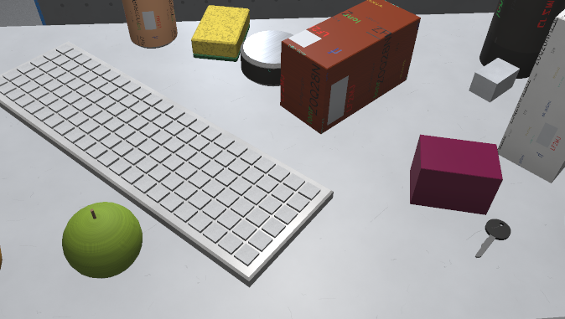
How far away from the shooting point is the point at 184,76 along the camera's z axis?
0.657 m

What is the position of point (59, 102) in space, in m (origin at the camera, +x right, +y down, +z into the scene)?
(-0.260, -0.066, 0.589)

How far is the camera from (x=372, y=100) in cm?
62.4

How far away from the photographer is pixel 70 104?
1.935 feet

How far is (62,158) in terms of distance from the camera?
549 millimetres

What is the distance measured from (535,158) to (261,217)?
296mm

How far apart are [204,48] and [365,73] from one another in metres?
0.227

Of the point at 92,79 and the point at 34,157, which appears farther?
the point at 92,79

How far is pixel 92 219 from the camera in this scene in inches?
16.39

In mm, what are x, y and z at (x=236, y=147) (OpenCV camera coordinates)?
(-49, -13, 541)

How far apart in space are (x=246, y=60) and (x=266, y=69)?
0.097 feet

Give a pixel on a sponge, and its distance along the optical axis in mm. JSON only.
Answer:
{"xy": [220, 33], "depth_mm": 676}

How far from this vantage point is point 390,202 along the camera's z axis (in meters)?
0.514

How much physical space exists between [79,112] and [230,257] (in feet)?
0.888

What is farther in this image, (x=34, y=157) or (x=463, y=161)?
(x=34, y=157)

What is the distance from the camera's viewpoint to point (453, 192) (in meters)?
0.489

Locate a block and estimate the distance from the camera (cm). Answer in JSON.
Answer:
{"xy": [454, 174], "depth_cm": 47.2}

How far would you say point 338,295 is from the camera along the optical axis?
43.8cm
